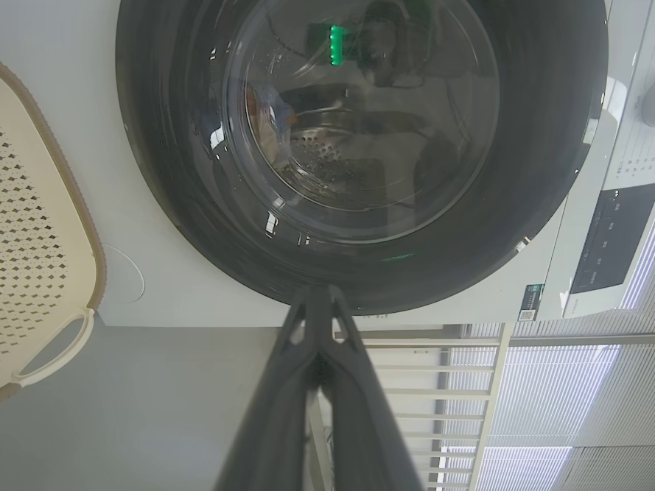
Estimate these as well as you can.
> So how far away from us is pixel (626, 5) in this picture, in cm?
about 32.6 centimetres
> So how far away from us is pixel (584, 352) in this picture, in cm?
about 71.8 centimetres
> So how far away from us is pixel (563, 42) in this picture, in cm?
about 31.5 centimetres
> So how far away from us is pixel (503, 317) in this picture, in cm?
about 50.7 centimetres
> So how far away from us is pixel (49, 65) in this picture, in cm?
about 39.6 centimetres
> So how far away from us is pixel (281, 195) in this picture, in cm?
about 45.3 centimetres
